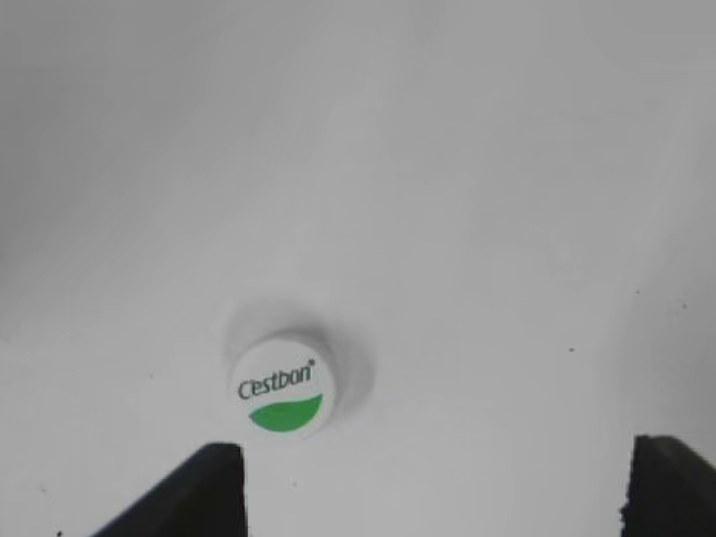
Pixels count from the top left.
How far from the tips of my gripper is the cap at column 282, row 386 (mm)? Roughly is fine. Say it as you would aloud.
one hundred eleven millimetres
